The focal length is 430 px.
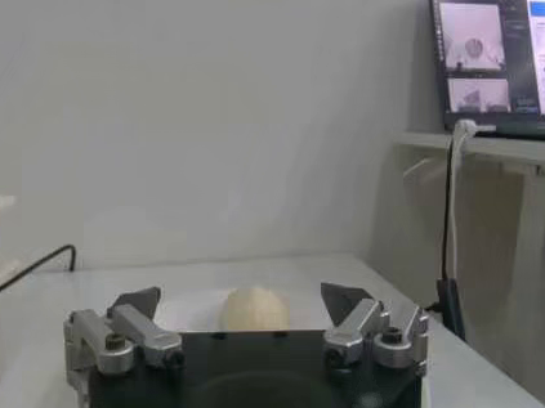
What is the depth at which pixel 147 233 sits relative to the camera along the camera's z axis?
705 mm

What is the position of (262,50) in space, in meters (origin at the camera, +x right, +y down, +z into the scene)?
(-0.018, -0.249, 0.690)

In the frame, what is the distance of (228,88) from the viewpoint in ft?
2.26

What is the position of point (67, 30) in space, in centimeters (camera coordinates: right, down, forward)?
(-30.8, -26.2, 60.7)

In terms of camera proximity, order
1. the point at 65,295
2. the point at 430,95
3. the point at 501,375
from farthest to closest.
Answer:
1. the point at 430,95
2. the point at 65,295
3. the point at 501,375

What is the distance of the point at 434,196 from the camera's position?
2.714 ft

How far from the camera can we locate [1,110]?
606mm

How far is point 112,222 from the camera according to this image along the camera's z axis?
68.7 centimetres

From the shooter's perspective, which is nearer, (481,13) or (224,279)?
(224,279)

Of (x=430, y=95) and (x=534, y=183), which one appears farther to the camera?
(x=430, y=95)

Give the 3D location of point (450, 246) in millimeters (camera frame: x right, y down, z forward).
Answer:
(244, 59, 611)

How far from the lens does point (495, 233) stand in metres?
0.86

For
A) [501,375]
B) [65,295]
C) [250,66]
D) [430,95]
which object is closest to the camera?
[501,375]

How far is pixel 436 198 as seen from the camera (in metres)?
0.83

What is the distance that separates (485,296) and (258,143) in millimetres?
555

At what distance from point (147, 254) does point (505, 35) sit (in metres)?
0.71

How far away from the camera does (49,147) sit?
63.5cm

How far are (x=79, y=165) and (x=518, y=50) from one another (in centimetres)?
75.3

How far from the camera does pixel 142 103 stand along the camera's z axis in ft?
2.16

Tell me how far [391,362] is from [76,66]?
636 millimetres

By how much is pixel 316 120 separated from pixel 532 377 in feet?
1.72

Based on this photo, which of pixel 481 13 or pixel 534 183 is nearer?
pixel 534 183

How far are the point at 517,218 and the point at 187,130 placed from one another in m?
0.65
